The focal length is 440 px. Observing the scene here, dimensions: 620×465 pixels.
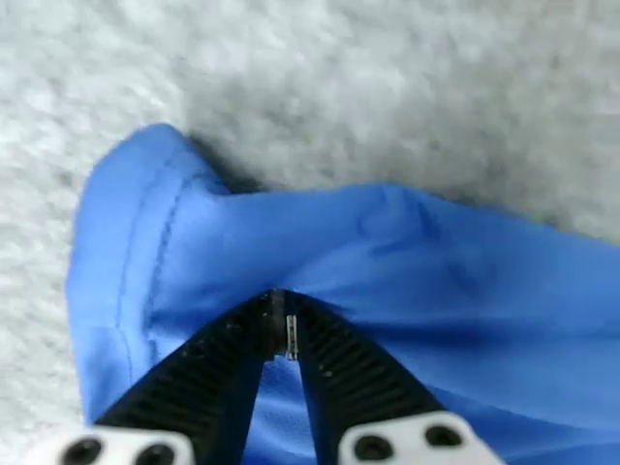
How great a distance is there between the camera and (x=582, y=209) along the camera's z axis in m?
0.101

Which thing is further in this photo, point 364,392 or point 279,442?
point 279,442

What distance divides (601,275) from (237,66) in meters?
0.096

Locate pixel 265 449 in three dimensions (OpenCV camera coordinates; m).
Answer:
(-0.010, 0.072, 0.144)

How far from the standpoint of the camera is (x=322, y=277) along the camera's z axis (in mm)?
113

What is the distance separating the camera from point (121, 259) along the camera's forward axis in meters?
0.106

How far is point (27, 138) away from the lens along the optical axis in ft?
0.309

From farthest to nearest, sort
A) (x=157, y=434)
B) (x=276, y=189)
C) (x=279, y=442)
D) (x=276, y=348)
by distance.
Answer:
1. (x=279, y=442)
2. (x=276, y=348)
3. (x=276, y=189)
4. (x=157, y=434)

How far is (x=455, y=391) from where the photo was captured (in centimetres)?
12.6

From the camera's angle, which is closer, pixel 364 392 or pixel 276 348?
pixel 364 392

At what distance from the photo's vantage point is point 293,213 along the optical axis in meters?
0.101

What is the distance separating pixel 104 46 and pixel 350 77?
0.157 ft

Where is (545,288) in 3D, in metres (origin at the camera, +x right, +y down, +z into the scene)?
(0.060, 0.015, 0.108)

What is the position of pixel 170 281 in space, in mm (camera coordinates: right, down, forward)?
(-32, 13, 110)

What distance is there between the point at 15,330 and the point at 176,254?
57mm

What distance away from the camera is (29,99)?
0.090 meters

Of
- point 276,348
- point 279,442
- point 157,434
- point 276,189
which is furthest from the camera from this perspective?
point 279,442

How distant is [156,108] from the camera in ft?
0.298

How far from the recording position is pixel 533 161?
9.6 centimetres

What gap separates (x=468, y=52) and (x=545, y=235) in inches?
1.84

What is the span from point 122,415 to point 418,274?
0.236 feet

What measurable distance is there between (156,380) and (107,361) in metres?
0.039
